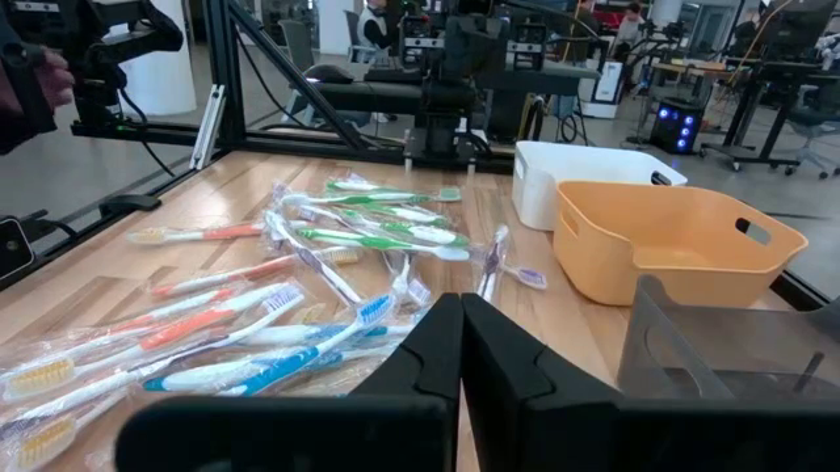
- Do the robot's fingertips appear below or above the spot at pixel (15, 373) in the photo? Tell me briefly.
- The robot's fingertips appear above the spot at pixel (15, 373) in the photo.
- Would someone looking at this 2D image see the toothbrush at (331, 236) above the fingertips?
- Yes.
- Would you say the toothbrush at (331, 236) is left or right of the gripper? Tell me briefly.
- Measured against the claw, the toothbrush at (331, 236) lies left.
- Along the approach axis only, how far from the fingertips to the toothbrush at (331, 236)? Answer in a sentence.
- Along the gripper's pointing direction, the toothbrush at (331, 236) lies ahead of the fingertips by 318 mm.
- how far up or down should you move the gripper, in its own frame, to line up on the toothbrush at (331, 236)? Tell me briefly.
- It's 98 mm down in the gripper's frame.
